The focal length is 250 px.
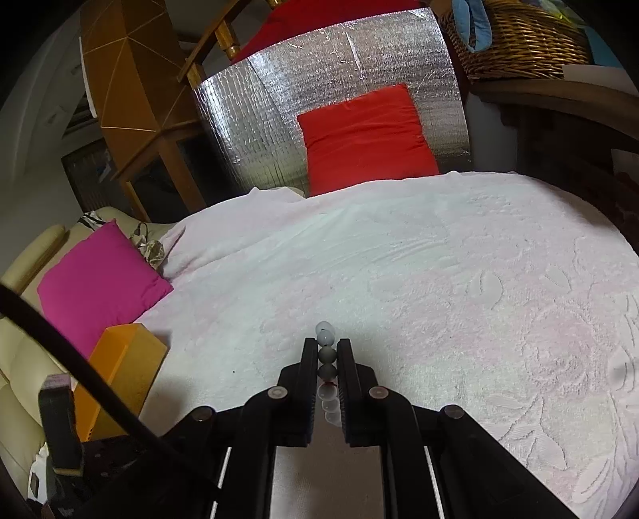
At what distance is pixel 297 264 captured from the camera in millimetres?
392

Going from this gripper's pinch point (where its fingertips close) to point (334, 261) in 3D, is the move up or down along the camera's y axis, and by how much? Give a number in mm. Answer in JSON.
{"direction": "up", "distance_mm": 64}

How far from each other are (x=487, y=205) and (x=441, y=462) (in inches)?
17.17

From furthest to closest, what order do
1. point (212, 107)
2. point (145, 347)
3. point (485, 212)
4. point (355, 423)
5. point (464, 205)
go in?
point (212, 107) > point (464, 205) > point (485, 212) > point (145, 347) > point (355, 423)

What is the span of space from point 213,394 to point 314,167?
69.7 cm

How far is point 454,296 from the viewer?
0.773 feet

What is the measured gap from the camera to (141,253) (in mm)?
597

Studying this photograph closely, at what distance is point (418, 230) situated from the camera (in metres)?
0.355

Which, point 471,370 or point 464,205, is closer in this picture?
point 471,370

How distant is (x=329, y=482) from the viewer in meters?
0.138

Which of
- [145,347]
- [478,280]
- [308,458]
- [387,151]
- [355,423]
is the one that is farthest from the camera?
[387,151]

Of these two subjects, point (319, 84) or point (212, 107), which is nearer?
point (319, 84)

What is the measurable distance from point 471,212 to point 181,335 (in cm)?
52.8

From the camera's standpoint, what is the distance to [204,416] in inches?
2.47

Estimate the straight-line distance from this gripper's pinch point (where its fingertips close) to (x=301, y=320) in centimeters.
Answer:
16.2

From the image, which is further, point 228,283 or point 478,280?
point 228,283

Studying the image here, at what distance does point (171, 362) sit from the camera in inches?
12.10

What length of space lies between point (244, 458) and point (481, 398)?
182 mm

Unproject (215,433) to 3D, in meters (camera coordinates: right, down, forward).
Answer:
(-0.034, 0.048, 0.061)

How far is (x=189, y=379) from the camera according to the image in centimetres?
27.2

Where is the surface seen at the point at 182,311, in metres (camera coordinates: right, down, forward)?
(-0.273, 0.059, 0.417)

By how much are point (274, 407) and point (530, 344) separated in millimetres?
225

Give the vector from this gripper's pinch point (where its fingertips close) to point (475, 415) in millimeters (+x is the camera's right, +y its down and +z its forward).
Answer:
(115, 66, 11)

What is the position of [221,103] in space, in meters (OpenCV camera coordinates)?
(-0.424, -0.735, 0.754)

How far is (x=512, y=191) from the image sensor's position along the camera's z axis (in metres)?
0.362

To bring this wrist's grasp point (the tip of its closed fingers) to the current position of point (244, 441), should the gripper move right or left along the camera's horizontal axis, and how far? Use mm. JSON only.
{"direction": "left", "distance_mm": 23}

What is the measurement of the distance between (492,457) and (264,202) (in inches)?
25.39
